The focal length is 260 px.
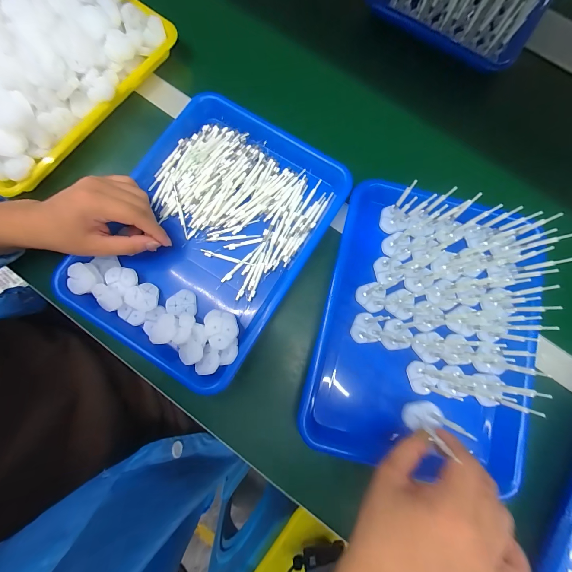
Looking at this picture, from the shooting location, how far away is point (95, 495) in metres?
0.206

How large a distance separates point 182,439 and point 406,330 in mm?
333

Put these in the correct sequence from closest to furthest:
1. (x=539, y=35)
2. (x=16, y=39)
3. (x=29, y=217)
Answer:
(x=29, y=217) → (x=16, y=39) → (x=539, y=35)

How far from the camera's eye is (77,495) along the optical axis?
0.666ft

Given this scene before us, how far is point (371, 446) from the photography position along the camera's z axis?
0.299 metres

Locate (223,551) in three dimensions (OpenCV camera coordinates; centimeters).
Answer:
(-13.7, 58.0, 57.3)

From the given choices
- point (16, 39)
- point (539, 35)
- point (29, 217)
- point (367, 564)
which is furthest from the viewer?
point (539, 35)

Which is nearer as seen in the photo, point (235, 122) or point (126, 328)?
point (126, 328)

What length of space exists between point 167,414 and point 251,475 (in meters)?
0.734

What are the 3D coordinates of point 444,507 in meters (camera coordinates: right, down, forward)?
(0.121, 0.169, 0.200)

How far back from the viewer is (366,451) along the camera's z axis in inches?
11.62

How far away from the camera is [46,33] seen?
0.323 m

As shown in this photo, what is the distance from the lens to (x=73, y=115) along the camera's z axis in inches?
13.50

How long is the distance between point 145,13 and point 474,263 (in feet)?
1.831

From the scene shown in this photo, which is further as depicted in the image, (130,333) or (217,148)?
(217,148)

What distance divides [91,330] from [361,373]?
0.340 meters

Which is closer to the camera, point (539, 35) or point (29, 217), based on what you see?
point (29, 217)

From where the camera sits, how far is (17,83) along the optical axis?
1.055ft

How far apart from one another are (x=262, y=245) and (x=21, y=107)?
346 mm

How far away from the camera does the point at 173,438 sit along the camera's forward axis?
344mm

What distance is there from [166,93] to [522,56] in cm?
60.6

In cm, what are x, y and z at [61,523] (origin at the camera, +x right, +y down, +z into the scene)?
(-15.6, 16.5, 18.2)

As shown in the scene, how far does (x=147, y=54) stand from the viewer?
368 millimetres
